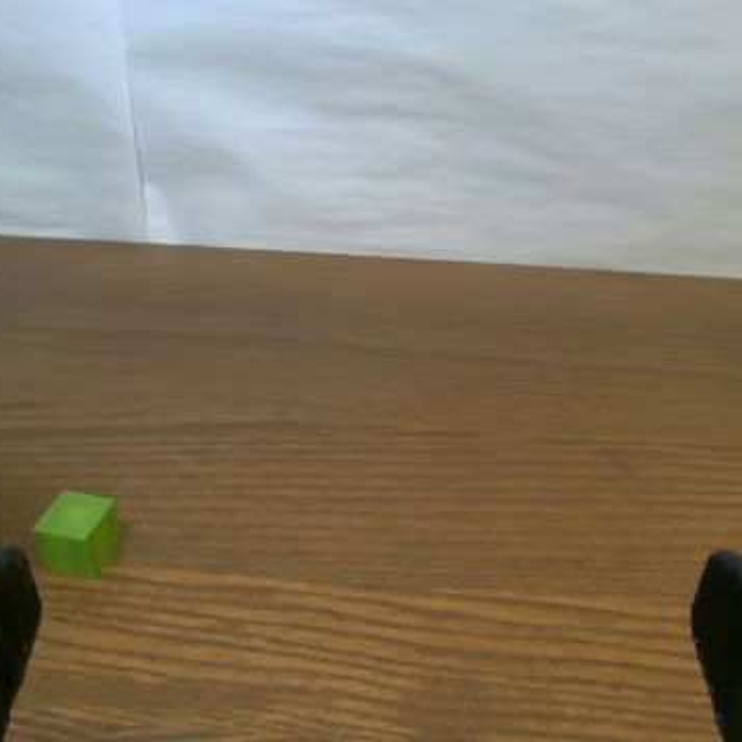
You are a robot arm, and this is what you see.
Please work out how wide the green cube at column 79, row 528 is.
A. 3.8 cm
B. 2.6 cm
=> A
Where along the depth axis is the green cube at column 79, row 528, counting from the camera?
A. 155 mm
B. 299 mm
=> B
